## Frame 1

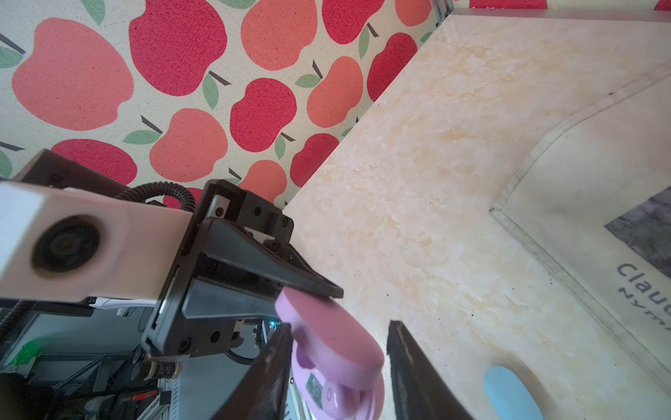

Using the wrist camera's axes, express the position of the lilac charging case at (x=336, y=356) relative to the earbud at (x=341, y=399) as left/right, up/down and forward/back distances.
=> left by 0.2 centimetres, then up by 2.7 centimetres, then back by 1.7 centimetres
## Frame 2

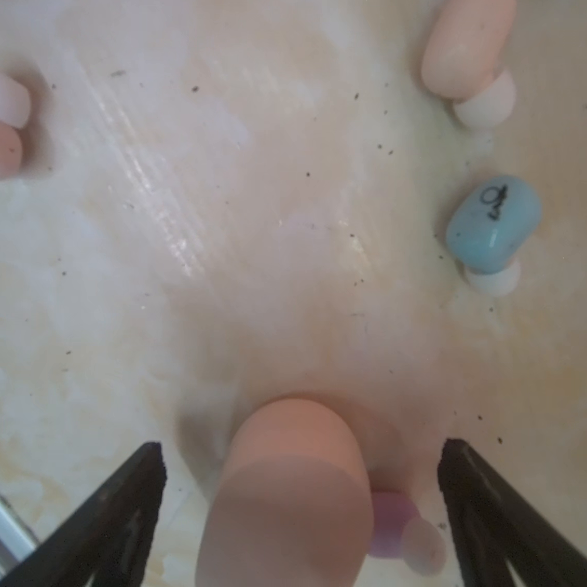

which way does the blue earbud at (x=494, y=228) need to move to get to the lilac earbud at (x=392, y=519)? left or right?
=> left
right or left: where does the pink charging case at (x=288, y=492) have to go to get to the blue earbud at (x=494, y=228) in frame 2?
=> right
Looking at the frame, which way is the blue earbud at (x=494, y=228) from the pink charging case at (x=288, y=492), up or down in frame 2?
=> up
